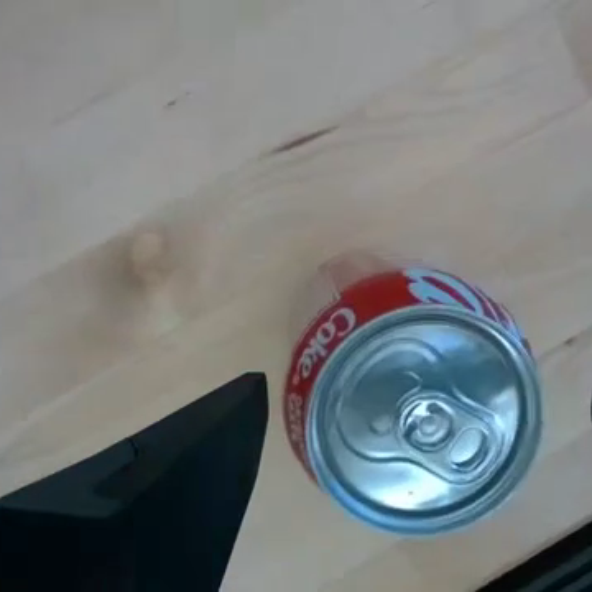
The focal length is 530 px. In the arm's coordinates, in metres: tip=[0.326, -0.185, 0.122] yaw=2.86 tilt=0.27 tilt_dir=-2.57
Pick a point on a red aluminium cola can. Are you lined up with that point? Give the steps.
Red aluminium cola can: at (415, 420)
Where the gripper would land: (399, 365)
Gap right in the picture ≈ 0.005 m
Gap up in the picture ≈ -0.014 m
Picture right, in the arm's axes = (cos(yaw), sin(yaw)) = (cos(2.86), sin(2.86)) = (-0.961, 0.278)
Picture up, in the arm's axes = (-sin(yaw), cos(yaw)) = (-0.278, -0.961)
Move = gap right × picture right + gap up × picture up = 0.005 × (-0.961, 0.278) + (-0.014) × (-0.278, -0.961) = (-0.001, 0.015) m
Target = tip + move = (0.326, -0.185) + (-0.001, 0.015) = (0.325, -0.170) m
Length of the move = √((-0.001)² + 0.015²) = 0.015 m
Lined up (within 0.02 m)? 0.015 < 0.02, so yes
